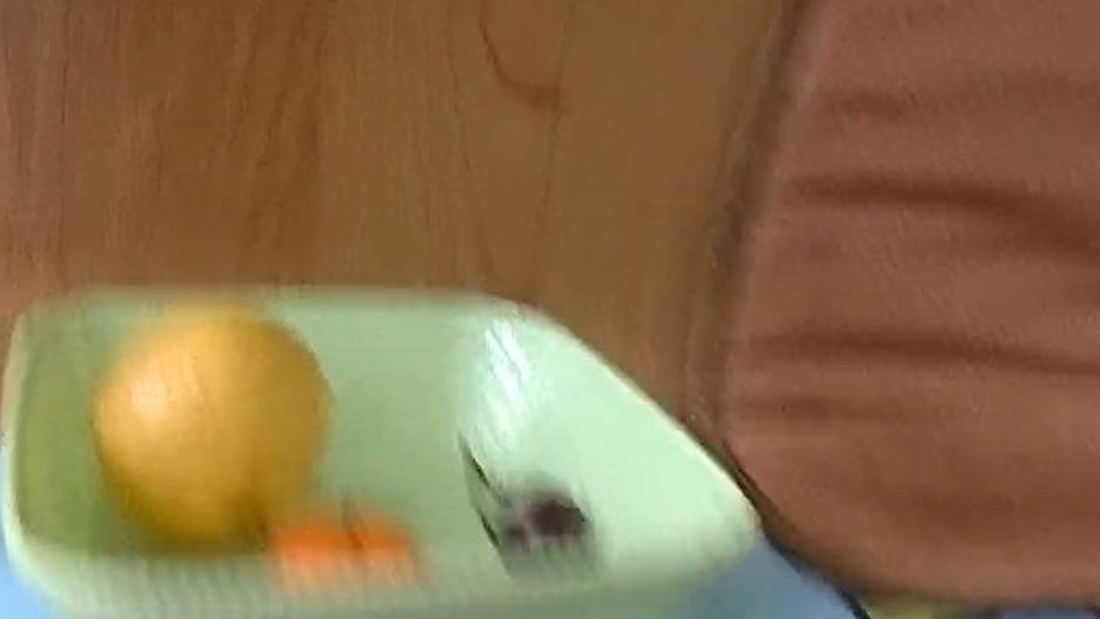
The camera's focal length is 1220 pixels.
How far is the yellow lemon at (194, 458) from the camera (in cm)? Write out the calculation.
True span ≈ 6.2 cm
Opposite edges: (162, 540), (252, 314)
Span in pixels = √((252 − 162)² + (540 − 314)²) = 243 px
Distance from the camera = focal length × true span ÷ span in pixels = 1220 × 6.2 ÷ 243 = 31.1 cm
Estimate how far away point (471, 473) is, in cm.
38.0
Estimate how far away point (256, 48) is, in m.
0.369
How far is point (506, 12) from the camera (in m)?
0.390
